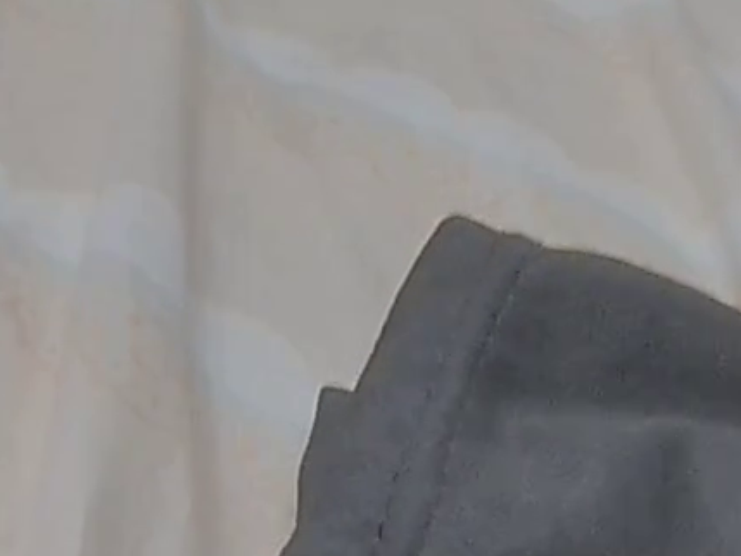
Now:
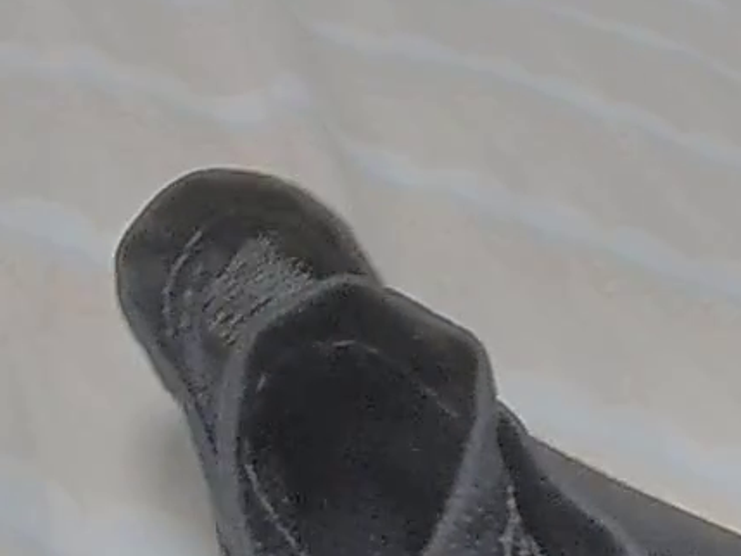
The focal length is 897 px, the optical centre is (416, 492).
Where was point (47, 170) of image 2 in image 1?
[387, 36]
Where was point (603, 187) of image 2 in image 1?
out of view
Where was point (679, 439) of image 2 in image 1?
out of view
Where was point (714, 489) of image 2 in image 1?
out of view
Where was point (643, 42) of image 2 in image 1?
out of view
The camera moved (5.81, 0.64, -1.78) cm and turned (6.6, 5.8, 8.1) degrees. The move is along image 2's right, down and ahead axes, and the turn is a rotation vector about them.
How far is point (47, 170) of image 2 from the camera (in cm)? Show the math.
In image 1: (387, 36)
Lens distortion: too large to triangulate
Estimated depth ≈ 22.1 cm
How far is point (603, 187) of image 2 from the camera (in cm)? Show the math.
In image 1: out of view, so can't triangulate
Estimated depth ≈ 27.7 cm
